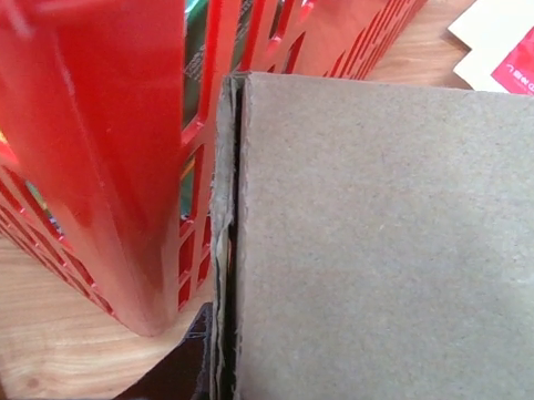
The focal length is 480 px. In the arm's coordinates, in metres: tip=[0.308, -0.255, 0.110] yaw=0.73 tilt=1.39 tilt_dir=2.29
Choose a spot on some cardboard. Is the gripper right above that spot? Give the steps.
Cardboard: pixel (464, 222)
Where the gripper would land: (229, 312)
Offset right in the image ~ 0.036 m
Offset up in the image ~ -0.011 m, after correcting for the viewing angle (in raw pixels, the point is above the landing spot)
Image right, in the arm's axes = (cos(yaw), sin(yaw)) = (cos(0.73), sin(0.73)) = (0.745, 0.667)
Image up, in the arm's axes = (-sin(yaw), cos(yaw)) = (-0.667, 0.745)
Move = offset right * image right + offset up * image up = 0.036 * (0.745, 0.667) + (-0.011) * (-0.667, 0.745) = (0.034, 0.016) m
Goal = tip + move = (0.308, -0.255) + (0.034, 0.016) = (0.342, -0.239) m
Distance to move = sqrt(0.034**2 + 0.016**2) = 0.038 m
Lined up (within 0.02 m)? 0.038 >= 0.02, so no
